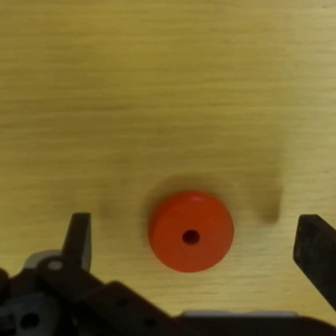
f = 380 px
Prompt: For this image, determine the depth of the red tile located at (191, 222). (in cm)
Response: Looks like 16cm.

Prompt: how wide would u say the red tile located at (191, 222) is
(in cm)
Response: It measures about 4cm.

